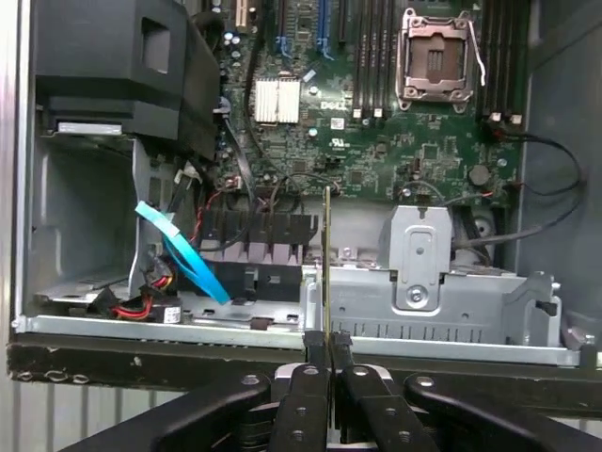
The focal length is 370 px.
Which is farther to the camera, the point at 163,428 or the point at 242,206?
the point at 242,206

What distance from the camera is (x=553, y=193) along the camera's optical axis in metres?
0.31

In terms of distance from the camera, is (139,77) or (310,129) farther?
(310,129)

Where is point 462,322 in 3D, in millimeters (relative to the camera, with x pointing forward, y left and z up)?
(300, -132, -75)

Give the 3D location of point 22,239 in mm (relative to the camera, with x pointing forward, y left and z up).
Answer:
(250, 190, -6)

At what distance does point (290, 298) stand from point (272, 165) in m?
0.15

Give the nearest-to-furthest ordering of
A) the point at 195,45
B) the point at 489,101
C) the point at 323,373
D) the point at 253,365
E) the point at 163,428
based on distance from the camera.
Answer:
the point at 163,428
the point at 323,373
the point at 253,365
the point at 195,45
the point at 489,101

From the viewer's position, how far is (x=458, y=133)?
376 millimetres

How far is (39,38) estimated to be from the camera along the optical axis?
23.8 cm

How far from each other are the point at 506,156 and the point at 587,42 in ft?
0.37

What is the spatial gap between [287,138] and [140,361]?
24.6cm

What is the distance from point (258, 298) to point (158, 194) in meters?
0.12

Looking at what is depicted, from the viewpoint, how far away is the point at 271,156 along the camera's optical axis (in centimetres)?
38.3

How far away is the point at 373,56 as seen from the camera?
0.37 meters

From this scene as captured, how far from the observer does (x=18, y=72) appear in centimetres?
24.1

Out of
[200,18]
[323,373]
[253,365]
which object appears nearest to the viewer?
[323,373]

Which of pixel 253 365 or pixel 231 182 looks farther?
pixel 231 182

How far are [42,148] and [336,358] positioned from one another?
258mm

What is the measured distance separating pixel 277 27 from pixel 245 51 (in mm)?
40

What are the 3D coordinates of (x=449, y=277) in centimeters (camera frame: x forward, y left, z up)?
(30.1, -12.1, -3.8)

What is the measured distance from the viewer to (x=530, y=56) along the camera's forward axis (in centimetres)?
36.6

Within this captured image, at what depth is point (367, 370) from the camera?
0.365 feet

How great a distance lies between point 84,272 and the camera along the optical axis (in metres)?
0.32
